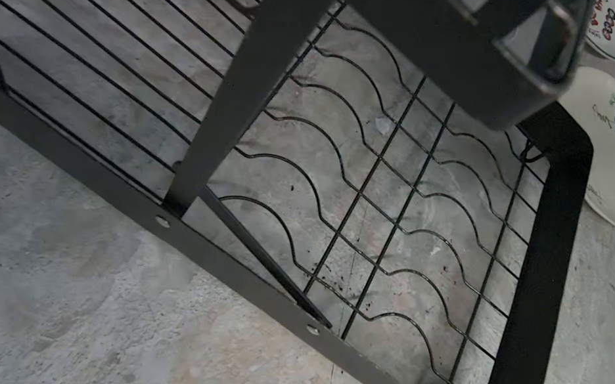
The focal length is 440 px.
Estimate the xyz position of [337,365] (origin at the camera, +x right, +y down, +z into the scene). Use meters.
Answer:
(0.022, 0.107, 0.293)

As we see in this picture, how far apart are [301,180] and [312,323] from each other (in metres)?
0.116

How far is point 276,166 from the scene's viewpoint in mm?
329

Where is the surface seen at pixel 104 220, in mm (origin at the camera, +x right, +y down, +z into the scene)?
(-115, 16, 287)

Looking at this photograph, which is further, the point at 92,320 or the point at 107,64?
the point at 107,64

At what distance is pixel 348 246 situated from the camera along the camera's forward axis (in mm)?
333

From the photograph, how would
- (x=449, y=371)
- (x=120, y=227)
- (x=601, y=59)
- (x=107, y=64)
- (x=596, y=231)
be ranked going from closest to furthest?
1. (x=120, y=227)
2. (x=107, y=64)
3. (x=449, y=371)
4. (x=596, y=231)
5. (x=601, y=59)

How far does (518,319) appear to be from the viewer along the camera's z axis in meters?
0.329

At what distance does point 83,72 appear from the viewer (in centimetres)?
30.5

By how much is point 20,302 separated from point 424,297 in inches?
10.07

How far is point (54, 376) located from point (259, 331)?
0.107m

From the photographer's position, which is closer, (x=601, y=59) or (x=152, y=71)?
(x=152, y=71)

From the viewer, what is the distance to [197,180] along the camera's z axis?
18.8 centimetres

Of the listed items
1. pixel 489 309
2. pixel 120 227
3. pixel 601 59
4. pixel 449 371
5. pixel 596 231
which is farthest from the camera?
pixel 601 59

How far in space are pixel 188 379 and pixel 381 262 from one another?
0.489 ft

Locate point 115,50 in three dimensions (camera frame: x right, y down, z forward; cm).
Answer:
(-11.9, -8.6, 31.4)

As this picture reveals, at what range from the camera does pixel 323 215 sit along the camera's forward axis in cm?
33.1

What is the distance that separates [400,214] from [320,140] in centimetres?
8.2

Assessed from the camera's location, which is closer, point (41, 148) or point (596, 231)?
point (41, 148)

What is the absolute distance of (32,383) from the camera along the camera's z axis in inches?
9.95

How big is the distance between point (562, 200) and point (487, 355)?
14.7 cm

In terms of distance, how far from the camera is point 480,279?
0.370m

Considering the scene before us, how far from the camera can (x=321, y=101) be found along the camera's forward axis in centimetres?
35.5
